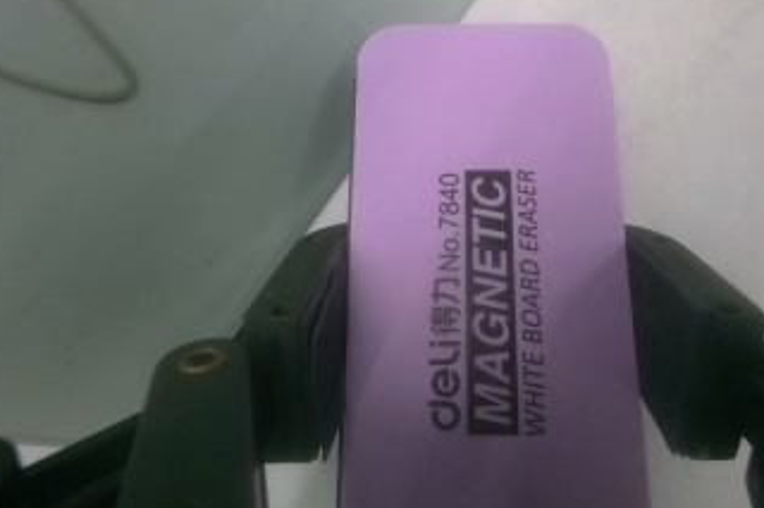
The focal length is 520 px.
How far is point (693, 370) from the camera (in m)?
0.071
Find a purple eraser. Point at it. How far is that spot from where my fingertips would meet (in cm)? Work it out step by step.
Where the fingertips would meet: pixel (476, 266), depth ≈ 11.4 cm
Purple eraser: pixel (493, 425), depth ≈ 7.9 cm
Ahead = object depth − fingertip depth = 7.9 − 11.4 = -3.5 cm
Right of the fingertips ≈ 0.0 cm
Down from the fingertips ≈ 2.2 cm
Straight-line distance = √(ahead² + right² + down²) = √((-3.5)² + 0.0² + 2.2²) = 4.1 cm
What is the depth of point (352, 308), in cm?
8.3
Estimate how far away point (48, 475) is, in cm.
6.0
